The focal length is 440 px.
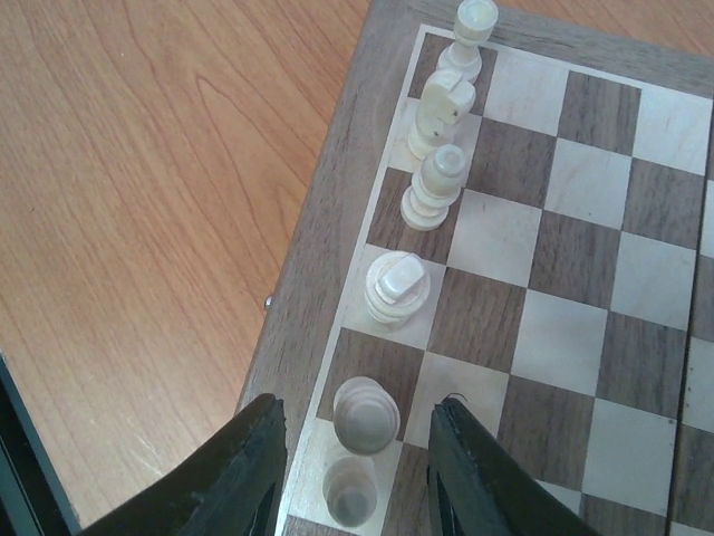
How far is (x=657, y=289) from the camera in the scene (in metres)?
0.155

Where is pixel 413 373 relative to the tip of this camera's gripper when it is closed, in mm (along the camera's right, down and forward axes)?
(18, 2, 51)

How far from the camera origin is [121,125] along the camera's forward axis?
0.188 m

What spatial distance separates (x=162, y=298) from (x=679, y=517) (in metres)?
0.196

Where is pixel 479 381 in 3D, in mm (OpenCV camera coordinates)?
(41, 38, 147)

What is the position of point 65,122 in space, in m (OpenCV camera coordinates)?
(-0.127, -0.063, 0.187)

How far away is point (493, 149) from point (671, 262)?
7.6 centimetres

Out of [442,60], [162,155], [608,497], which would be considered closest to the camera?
[608,497]

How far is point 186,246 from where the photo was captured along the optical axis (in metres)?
0.178

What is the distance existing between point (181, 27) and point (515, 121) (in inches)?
6.12

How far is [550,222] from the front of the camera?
159 mm

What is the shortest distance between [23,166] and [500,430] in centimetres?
21.5

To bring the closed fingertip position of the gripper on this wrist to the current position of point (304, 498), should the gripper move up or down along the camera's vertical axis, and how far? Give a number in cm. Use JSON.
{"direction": "down", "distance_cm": 4.0}

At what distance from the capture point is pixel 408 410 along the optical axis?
14.4cm

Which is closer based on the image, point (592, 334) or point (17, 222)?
point (592, 334)

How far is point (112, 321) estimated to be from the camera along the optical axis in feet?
0.560

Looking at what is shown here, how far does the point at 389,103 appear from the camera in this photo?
0.168 meters

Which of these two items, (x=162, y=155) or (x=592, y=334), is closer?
(x=592, y=334)

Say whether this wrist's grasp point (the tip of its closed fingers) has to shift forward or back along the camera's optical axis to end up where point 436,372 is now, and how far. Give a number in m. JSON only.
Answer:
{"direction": "forward", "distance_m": 0.052}

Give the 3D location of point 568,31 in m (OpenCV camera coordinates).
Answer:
(0.086, -0.096, 0.177)

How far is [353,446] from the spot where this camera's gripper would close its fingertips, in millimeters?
9

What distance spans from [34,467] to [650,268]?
0.239 metres

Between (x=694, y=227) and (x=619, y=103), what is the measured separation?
5.5cm

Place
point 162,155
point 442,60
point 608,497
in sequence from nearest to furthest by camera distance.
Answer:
point 608,497, point 442,60, point 162,155

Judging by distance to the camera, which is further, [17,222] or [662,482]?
[17,222]

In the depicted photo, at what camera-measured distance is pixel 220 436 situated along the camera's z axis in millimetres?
72

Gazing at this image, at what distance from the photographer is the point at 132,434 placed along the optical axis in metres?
0.162
